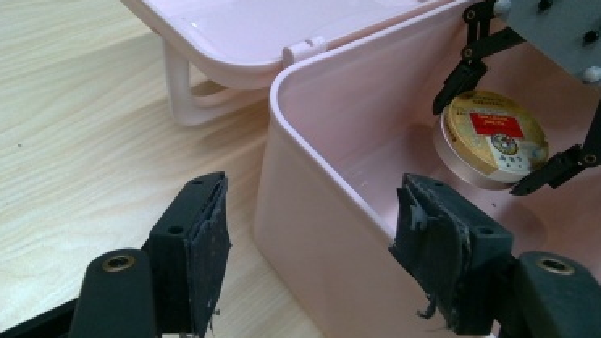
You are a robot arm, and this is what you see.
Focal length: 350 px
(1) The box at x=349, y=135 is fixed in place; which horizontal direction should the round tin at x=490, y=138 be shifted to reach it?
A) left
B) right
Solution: A
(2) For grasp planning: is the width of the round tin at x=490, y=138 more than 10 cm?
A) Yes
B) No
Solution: B
